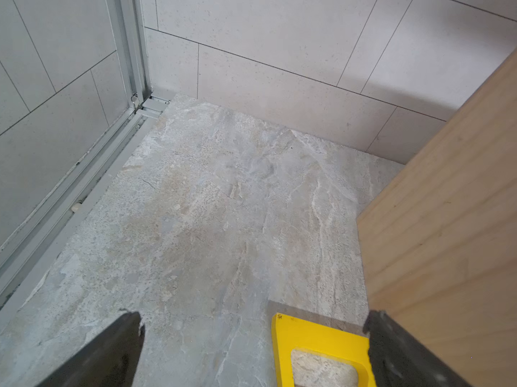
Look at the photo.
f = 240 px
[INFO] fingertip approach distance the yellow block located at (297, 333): 7 centimetres
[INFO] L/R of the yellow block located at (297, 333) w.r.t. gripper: right
